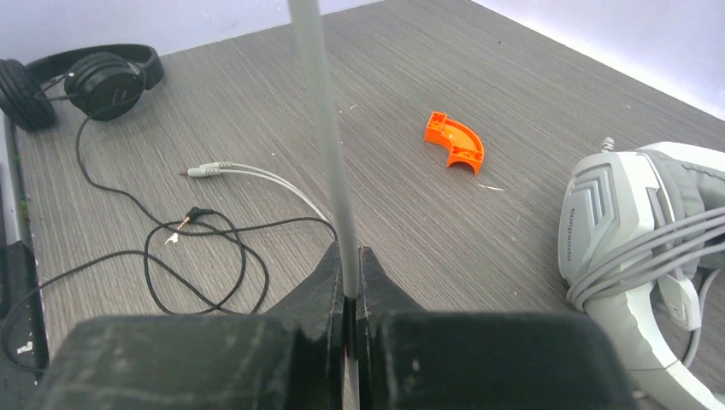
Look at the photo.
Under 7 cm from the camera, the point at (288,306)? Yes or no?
No

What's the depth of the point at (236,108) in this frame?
Around 43.4 cm

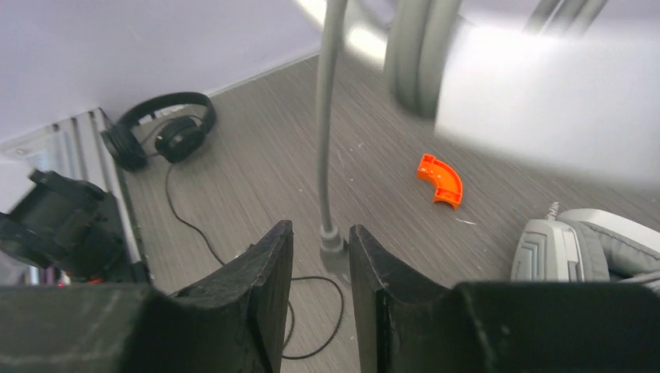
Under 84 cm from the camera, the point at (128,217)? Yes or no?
Yes

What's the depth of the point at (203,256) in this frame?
Around 42.3 cm

